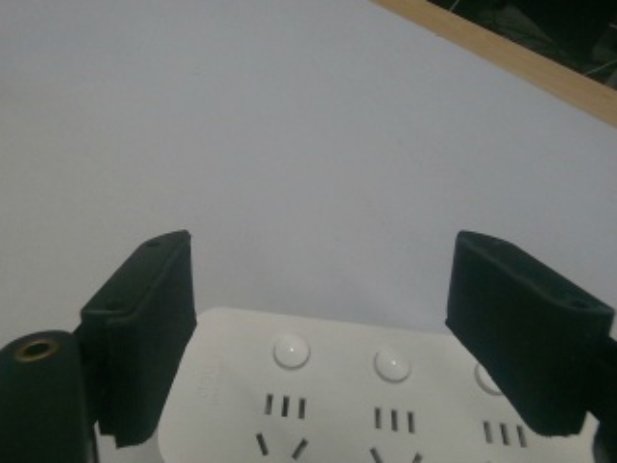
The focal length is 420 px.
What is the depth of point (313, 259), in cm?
24.1
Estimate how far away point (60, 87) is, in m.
0.328
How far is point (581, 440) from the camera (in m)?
0.157
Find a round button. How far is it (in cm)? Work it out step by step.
Pixel: (292, 350)
Opposite edges: (274, 351), (309, 351)
Apparent span = 309 - 274 = 35 px
Real span ≈ 1.4 cm
Depth = focal length × real span / apparent span = 420 × 1.4 / 35 = 16.8 cm
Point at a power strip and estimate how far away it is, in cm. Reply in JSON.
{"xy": [299, 390], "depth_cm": 16.4}
